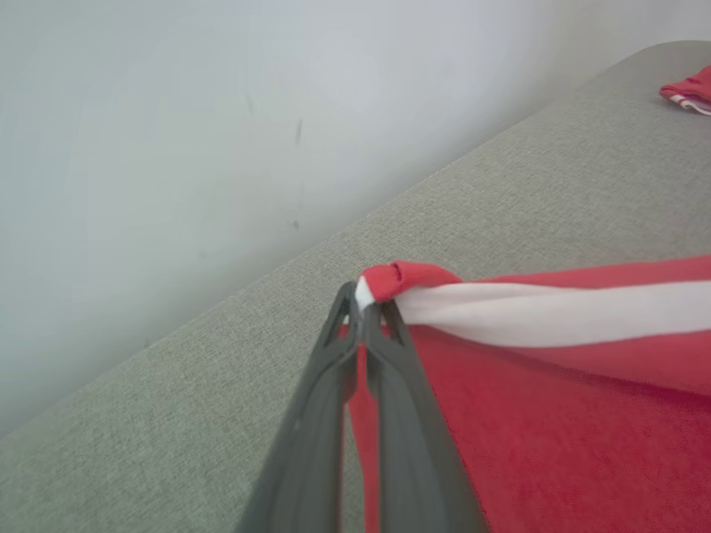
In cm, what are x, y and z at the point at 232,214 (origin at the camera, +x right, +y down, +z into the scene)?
(-11.7, -5.0, 34.7)

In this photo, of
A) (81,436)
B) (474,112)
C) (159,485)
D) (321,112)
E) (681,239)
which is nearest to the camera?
(159,485)

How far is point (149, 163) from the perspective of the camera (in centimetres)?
27.8

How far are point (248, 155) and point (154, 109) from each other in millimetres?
83

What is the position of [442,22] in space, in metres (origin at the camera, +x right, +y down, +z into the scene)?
(0.091, -0.254, 0.377)

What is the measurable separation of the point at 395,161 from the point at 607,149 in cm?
22.4

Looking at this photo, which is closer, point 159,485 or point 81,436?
point 159,485

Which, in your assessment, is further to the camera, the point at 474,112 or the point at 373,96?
the point at 474,112

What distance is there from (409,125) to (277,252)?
8.42 inches

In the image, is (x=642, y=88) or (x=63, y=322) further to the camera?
(x=642, y=88)

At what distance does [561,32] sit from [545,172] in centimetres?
38.1

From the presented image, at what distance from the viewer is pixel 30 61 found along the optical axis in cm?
20.6

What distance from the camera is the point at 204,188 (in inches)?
12.44

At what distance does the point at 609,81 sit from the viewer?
0.378 meters

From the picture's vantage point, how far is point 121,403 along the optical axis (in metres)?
0.170

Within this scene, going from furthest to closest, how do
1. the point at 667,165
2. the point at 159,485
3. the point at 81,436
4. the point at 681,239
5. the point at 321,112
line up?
1. the point at 321,112
2. the point at 667,165
3. the point at 681,239
4. the point at 81,436
5. the point at 159,485

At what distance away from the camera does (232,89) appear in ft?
0.943

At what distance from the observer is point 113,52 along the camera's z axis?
0.229 m

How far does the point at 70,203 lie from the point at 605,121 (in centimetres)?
44.0

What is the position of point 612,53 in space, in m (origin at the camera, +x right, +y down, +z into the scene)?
(0.436, -0.362, 0.600)

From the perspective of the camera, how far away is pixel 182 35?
0.814 feet

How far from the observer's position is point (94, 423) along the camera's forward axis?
0.163 metres

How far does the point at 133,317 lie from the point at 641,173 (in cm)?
43.9
